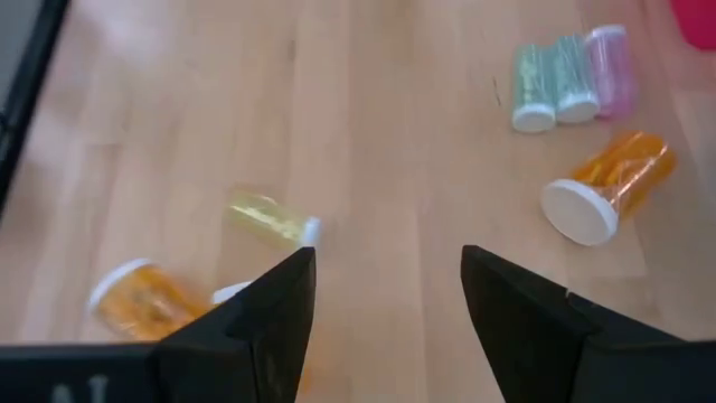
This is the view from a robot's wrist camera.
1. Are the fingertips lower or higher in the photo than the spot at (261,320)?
In the photo, the fingertips appear higher than the spot at (261,320).
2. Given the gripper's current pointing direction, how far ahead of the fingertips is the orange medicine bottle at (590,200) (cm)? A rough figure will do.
Estimated 9cm.
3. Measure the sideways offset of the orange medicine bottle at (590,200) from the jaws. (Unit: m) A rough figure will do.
Maybe 0.12m right.
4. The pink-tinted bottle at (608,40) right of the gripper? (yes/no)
yes
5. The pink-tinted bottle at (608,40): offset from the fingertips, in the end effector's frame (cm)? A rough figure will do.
The gripper should go 17cm right, 7cm up and 19cm forward.
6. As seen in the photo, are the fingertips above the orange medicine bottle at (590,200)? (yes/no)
No.
